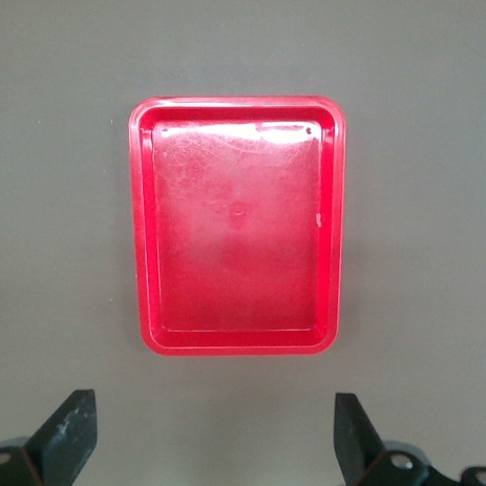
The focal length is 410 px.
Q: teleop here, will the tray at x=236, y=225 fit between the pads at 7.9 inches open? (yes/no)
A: no
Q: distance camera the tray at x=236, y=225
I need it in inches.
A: As far as I can tell, the tray at x=236, y=225 is 21.4 inches from the camera.
